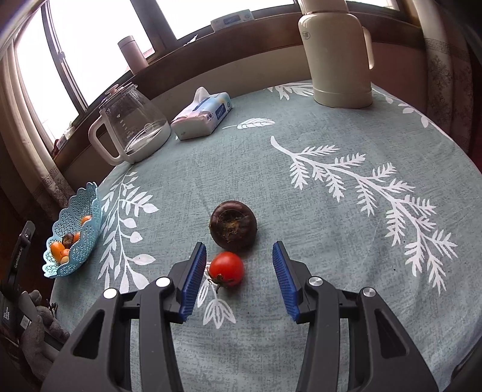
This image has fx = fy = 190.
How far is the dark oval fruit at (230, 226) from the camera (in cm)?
16.2
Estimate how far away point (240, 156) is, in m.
0.250
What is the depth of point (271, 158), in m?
0.226
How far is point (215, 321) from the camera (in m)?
0.121
